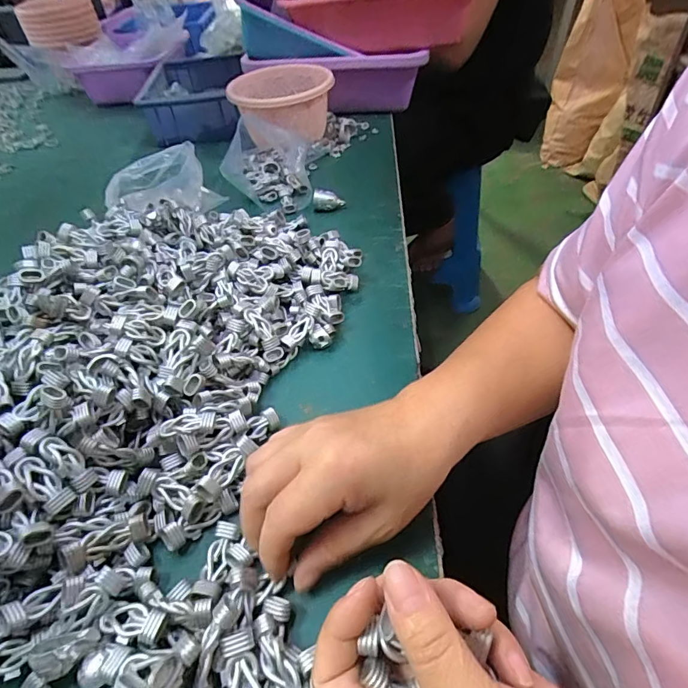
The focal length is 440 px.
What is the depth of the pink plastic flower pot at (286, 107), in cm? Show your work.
Edges: (226, 88), (332, 88)
True size ≈ 14.5 cm
Size in pixels = 332 - 226 = 106 px
Depth = focal length * true size / size in pixels = 440 * 14.5 / 106 = 60.2 cm
